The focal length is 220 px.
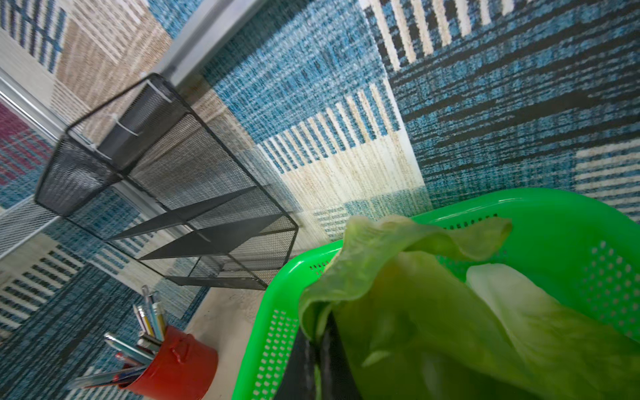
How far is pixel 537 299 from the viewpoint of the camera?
184mm

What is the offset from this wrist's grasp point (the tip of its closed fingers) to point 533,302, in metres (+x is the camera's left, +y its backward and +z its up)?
(-0.177, -0.088, -0.029)

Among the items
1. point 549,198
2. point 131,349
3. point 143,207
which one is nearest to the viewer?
point 549,198

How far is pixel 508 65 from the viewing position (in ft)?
0.658

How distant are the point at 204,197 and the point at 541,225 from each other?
557 millimetres

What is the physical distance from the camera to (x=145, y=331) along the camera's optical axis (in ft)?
1.311

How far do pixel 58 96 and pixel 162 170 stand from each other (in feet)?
0.681

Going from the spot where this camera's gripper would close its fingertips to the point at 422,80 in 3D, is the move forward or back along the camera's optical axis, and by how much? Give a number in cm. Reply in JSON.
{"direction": "forward", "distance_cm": 13.5}

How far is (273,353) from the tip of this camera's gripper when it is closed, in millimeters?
245

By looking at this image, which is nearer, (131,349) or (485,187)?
(485,187)

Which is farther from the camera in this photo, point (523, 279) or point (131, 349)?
point (131, 349)

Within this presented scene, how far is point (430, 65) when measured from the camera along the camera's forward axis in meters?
0.220

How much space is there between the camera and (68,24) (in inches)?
12.16

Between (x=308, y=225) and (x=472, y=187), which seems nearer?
(x=472, y=187)

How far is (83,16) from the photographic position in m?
0.294

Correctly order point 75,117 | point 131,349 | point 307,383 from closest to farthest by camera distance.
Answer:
point 307,383 → point 131,349 → point 75,117

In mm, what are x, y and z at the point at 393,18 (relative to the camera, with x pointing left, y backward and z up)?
(-71, -205, 153)

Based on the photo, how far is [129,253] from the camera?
0.556 m

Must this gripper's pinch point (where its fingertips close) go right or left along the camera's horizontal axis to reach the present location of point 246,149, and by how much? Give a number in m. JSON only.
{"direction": "left", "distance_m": 0.117}

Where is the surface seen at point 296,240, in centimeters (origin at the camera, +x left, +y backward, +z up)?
(4.4, -49.4, -8.8)

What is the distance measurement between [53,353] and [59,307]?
0.255 ft

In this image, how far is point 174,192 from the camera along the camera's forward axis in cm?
53.3

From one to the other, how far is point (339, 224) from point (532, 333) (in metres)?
0.282

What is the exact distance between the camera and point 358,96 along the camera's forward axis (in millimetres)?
262

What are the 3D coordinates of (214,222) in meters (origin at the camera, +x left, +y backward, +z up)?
(0.247, -0.546, -0.056)

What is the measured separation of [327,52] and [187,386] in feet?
1.691

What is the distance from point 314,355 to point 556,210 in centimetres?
26.6
